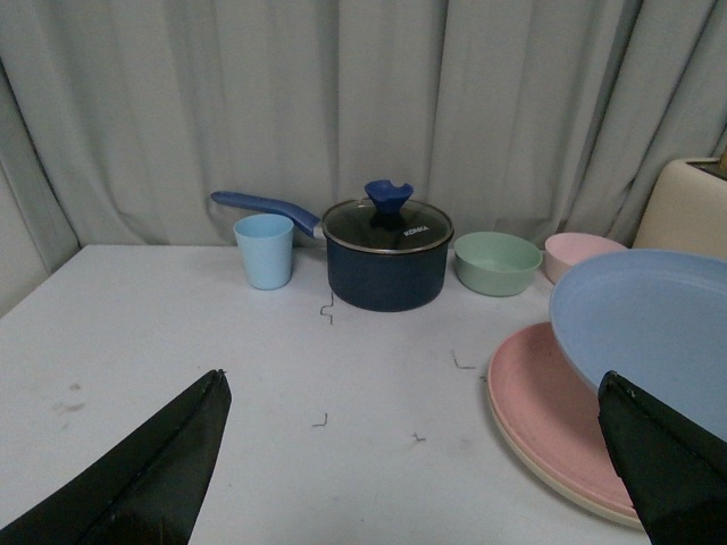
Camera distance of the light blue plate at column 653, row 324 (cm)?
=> 39.6 cm.
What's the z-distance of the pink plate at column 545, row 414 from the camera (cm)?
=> 41.6 cm.
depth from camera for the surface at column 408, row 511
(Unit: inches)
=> 13.5 in.
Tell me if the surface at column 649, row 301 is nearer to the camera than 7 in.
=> No.
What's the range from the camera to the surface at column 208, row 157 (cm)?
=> 61.7 cm.
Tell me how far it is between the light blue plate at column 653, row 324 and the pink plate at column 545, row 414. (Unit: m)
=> 0.124 m.
